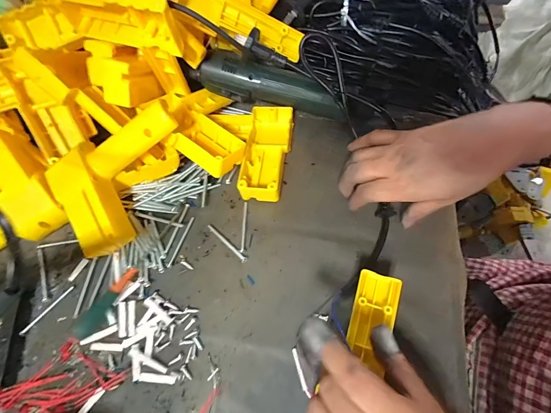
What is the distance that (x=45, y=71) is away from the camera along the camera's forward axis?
0.261m

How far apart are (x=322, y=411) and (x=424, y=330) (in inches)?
5.28

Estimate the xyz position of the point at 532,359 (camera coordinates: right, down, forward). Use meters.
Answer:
(0.208, 0.124, 0.237)

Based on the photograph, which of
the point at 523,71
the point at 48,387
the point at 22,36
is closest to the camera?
the point at 48,387

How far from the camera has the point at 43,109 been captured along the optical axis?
0.324m

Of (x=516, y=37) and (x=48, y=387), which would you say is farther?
(x=516, y=37)

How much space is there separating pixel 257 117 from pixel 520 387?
35.9 cm

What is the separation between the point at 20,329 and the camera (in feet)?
0.904

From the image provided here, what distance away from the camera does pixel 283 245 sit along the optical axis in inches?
11.84

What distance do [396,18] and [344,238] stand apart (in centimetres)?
30.4

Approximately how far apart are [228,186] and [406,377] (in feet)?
0.790

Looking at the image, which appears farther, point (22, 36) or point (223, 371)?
point (22, 36)

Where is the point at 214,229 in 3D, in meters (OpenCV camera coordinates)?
(-0.065, 0.025, 0.312)

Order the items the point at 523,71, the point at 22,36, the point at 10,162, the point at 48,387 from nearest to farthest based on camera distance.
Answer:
the point at 48,387 < the point at 10,162 < the point at 22,36 < the point at 523,71

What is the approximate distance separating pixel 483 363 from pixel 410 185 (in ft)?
0.679

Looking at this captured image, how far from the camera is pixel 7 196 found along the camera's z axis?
286 mm

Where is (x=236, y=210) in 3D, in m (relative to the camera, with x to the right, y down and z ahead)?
(-0.043, 0.005, 0.322)

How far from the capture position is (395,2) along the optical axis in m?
0.383

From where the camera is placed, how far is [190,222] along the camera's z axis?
31.7cm

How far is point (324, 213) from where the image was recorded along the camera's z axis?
12.55 inches

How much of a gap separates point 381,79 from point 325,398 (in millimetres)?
362

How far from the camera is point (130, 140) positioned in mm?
278

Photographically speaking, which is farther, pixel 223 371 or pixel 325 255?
pixel 325 255
